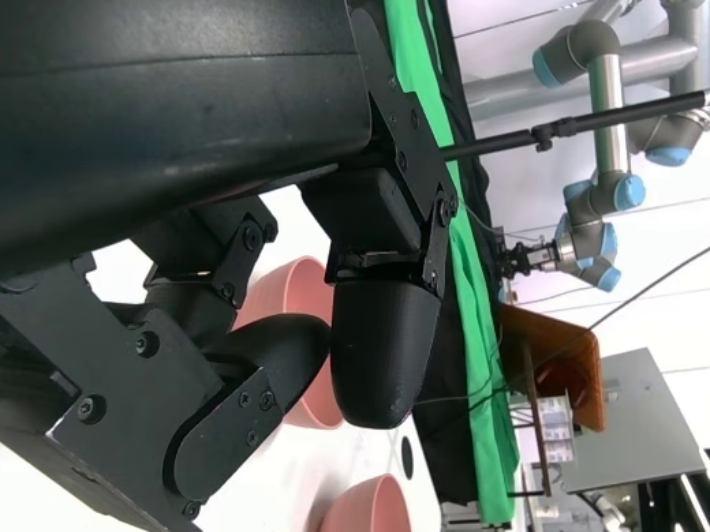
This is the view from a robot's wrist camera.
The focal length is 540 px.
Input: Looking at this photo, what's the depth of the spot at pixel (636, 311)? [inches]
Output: About 86.7 in from the camera.
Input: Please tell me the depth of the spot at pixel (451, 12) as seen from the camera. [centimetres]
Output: It's 191.8 cm away.
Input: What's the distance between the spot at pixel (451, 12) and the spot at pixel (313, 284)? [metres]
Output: About 1.808 m apart.
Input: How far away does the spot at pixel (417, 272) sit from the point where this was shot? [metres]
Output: The spot at pixel (417, 272) sits about 0.143 m away.
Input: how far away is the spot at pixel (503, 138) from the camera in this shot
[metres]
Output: 0.798 m from the camera.
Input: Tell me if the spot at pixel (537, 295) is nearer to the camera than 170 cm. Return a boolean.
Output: False
